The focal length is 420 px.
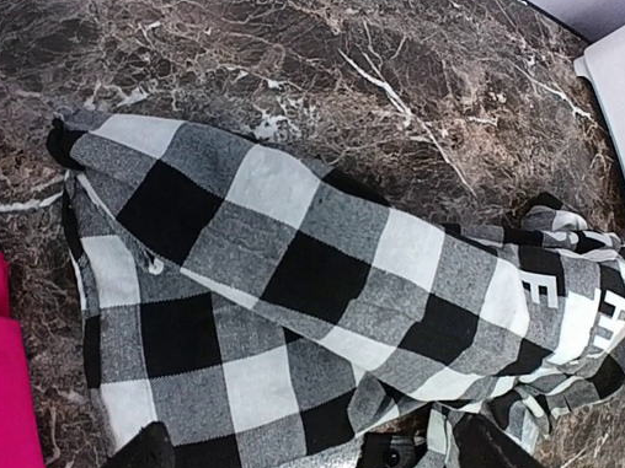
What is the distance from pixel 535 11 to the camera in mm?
471

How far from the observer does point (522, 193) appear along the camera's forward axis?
384 mm

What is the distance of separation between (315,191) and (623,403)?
0.577m

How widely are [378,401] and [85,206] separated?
0.216 metres

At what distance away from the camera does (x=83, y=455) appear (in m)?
0.195

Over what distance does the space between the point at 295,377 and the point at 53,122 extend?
0.203 meters

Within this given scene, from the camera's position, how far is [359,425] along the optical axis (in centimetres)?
25.2

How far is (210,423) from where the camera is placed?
205 mm

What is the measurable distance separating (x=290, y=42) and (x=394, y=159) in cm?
11.8

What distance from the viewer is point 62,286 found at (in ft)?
0.671

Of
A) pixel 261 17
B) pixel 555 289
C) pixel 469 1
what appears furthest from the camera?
pixel 469 1

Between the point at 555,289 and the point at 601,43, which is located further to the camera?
the point at 601,43

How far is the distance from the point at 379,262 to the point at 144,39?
203 mm

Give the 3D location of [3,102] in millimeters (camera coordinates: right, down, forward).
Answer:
(-185, -77, 197)

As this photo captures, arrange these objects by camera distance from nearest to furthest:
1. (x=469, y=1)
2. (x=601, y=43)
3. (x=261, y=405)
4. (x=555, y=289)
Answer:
(x=261, y=405), (x=555, y=289), (x=469, y=1), (x=601, y=43)

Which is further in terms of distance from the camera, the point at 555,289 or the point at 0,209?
the point at 555,289

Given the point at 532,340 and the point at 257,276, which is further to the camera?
the point at 532,340

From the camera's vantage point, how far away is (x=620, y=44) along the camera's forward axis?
0.409 metres

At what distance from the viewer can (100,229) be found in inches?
8.15

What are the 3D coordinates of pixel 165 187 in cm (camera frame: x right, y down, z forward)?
(-6.8, -2.1, 18.6)

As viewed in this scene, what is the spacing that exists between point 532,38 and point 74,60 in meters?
0.508

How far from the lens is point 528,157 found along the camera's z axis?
397mm

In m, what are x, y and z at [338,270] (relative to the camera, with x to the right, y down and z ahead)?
(0.012, 0.017, 0.198)
